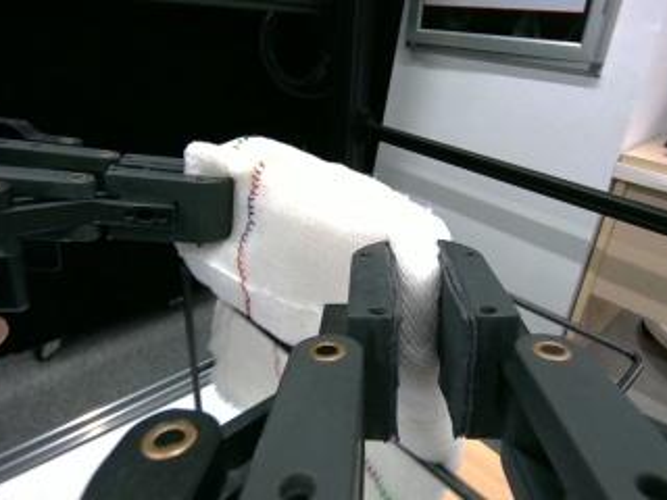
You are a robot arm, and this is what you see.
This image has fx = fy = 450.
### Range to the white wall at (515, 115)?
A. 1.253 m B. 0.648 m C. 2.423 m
A. 1.253 m

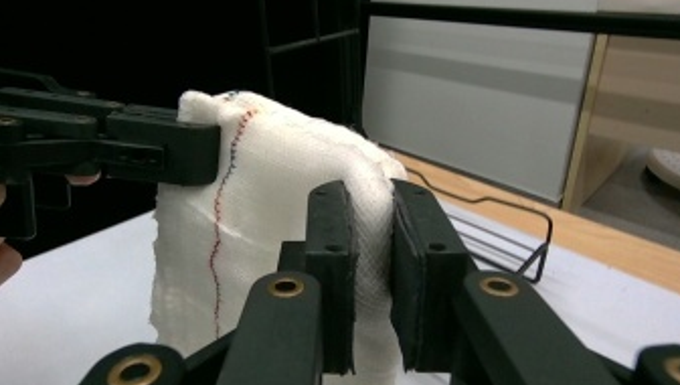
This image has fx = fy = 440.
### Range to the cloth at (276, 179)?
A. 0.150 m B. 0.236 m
A. 0.150 m

